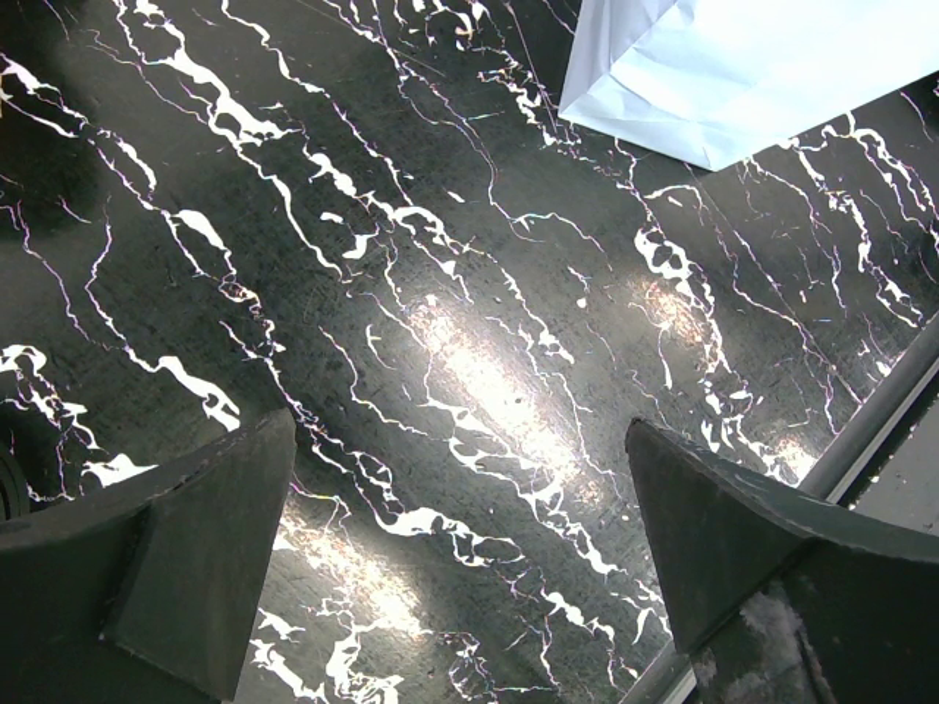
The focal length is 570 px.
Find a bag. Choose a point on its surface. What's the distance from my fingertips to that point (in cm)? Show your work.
Where the fingertips would meet: pixel (464, 431), depth ≈ 14.9 cm
Bag: pixel (702, 81), depth ≈ 26.8 cm
Forward = object depth − fingertip depth = 26.8 − 14.9 = 11.9 cm
Right of the fingertips ≈ 11.1 cm
Down from the fingertips ≈ -15.0 cm
Distance = √(forward² + right² + down²) = √(11.9² + 11.1² + (-15.0)²) = 22.1 cm
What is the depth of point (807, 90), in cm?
25.9
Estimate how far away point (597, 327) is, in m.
0.34
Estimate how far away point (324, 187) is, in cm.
30.1
